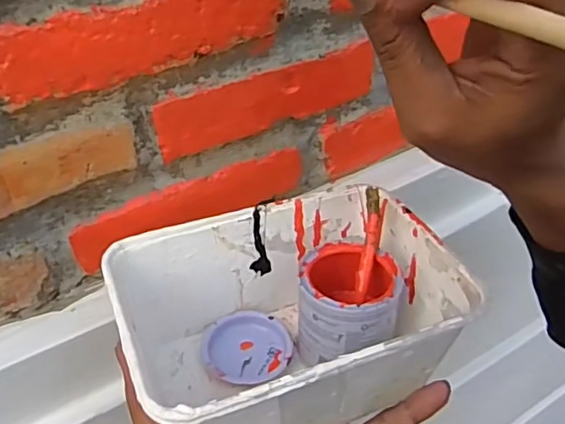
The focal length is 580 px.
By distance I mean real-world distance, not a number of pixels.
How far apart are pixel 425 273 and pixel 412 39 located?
150mm

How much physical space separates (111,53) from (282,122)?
0.129 m

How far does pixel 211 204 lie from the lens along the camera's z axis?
0.380 m

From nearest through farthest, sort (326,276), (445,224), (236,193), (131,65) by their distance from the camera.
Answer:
(131,65), (326,276), (236,193), (445,224)

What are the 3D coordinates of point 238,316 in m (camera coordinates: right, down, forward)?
(-0.027, 0.064, 0.351)

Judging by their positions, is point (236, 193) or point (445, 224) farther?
point (445, 224)

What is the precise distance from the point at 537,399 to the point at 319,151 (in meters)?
0.670

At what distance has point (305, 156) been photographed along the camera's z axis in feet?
1.342

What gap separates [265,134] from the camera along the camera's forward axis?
1.250ft

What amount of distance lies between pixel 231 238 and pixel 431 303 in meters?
0.119

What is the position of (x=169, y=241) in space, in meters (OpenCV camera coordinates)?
(-0.063, 0.016, 0.318)

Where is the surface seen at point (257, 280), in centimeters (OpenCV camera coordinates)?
(-1.5, 4.3, 35.7)

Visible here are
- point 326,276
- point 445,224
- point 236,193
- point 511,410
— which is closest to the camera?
point 326,276

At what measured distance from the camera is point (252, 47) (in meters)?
0.344

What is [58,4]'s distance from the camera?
26.9 cm

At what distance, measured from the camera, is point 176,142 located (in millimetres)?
346

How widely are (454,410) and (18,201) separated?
847mm

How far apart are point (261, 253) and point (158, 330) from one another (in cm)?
7.5

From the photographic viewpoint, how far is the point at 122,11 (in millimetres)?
285

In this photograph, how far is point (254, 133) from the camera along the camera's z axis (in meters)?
0.375

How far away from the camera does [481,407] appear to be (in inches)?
36.42

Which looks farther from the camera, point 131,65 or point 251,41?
point 251,41
